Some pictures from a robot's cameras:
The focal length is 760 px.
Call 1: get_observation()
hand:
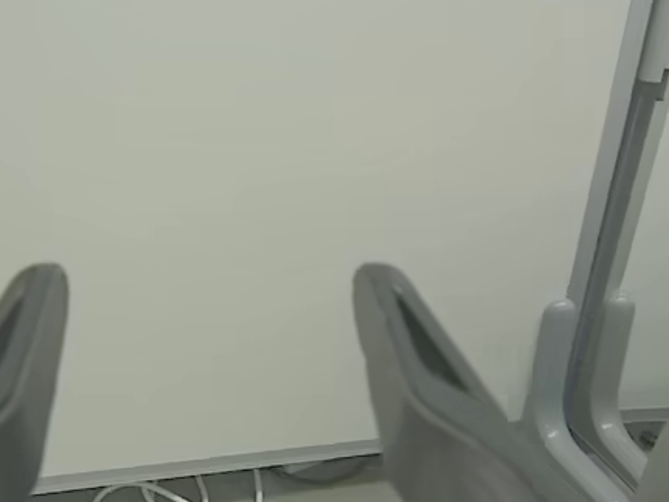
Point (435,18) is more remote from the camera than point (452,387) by 0.636 m.
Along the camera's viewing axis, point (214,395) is 0.794 m out.
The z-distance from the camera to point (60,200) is 0.660 m.
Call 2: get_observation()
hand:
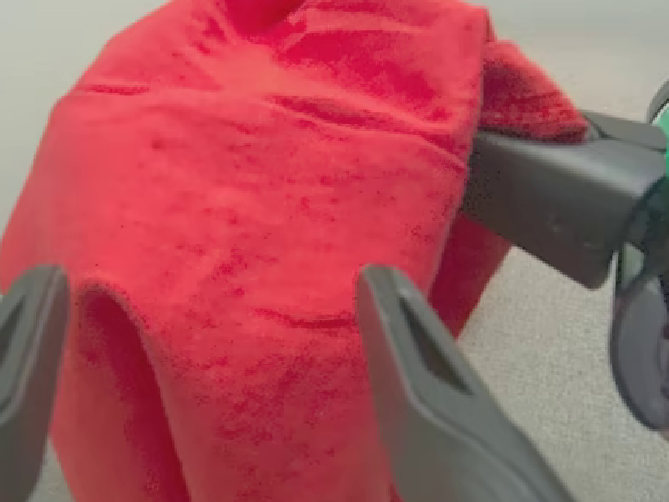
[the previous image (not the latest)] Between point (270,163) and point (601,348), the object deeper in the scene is point (601,348).
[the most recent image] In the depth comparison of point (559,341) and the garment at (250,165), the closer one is the garment at (250,165).
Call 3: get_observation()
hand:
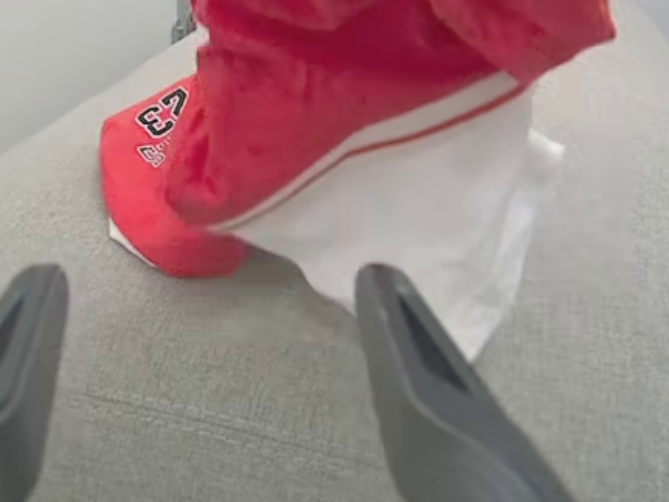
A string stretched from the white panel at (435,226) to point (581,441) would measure 0.099 m.
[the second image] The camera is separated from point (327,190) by 0.134 m.
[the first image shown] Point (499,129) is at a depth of 0.791 m.
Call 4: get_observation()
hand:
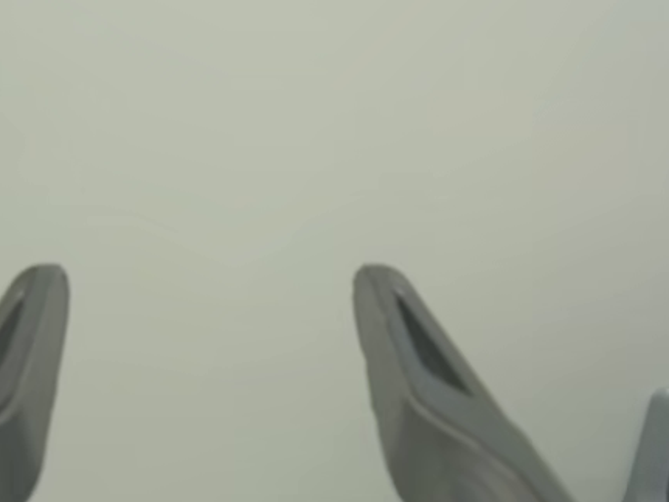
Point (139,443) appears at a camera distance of 0.775 m.
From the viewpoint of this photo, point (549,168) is 0.774 m away.
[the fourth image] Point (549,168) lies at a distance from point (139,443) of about 0.499 m.
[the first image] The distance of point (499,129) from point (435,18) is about 0.138 m.
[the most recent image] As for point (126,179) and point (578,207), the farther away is point (578,207).
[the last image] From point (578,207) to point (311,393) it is 0.330 m.
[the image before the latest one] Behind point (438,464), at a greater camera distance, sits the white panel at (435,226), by 0.218 m.
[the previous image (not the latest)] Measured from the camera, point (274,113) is 0.266 m away.
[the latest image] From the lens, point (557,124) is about 0.760 m away.
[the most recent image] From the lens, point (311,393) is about 0.799 m away.
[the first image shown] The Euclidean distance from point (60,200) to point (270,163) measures 0.200 m.
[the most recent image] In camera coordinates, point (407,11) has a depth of 0.691 m.
